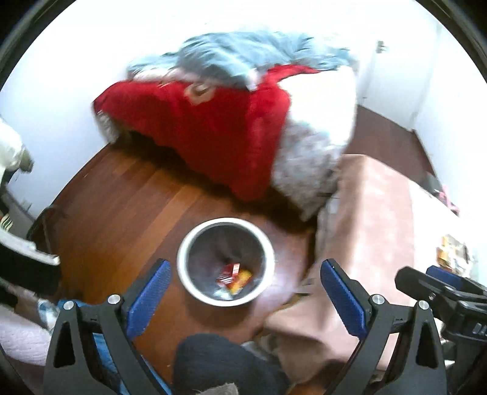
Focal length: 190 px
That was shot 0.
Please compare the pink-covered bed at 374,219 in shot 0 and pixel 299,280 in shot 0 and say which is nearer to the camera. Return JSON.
{"answer": "pink-covered bed at 374,219 in shot 0"}
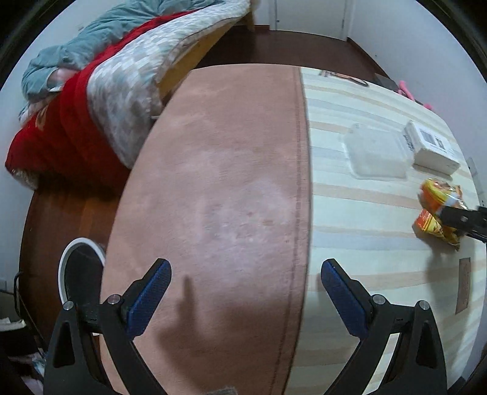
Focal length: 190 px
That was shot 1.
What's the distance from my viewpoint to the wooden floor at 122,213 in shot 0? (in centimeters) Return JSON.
{"answer_cm": 86.1}
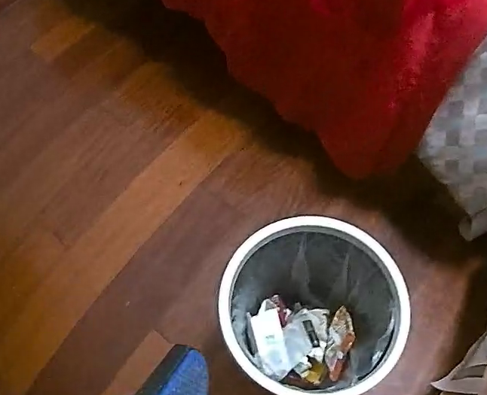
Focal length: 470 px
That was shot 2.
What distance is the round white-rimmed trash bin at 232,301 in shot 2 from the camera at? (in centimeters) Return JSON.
{"answer_cm": 59.1}
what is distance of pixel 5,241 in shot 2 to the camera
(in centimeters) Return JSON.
{"answer_cm": 91.0}
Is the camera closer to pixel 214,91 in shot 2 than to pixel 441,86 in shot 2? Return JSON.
{"answer": false}
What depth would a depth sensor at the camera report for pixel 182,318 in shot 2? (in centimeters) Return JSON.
{"answer_cm": 83.5}
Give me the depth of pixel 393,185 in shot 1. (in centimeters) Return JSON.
{"answer_cm": 15.1}
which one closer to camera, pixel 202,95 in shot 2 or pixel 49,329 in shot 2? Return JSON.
{"answer": "pixel 49,329 in shot 2"}
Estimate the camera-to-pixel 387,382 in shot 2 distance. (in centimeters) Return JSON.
{"answer_cm": 76.7}
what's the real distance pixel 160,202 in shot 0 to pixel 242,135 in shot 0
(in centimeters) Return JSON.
{"answer_cm": 57.2}
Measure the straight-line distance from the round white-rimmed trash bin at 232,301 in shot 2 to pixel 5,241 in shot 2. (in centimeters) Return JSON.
{"answer_cm": 60.3}
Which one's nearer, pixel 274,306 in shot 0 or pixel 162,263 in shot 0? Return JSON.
{"answer": "pixel 162,263 in shot 0"}
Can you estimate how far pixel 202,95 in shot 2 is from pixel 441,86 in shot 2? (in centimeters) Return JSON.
{"answer_cm": 59.5}
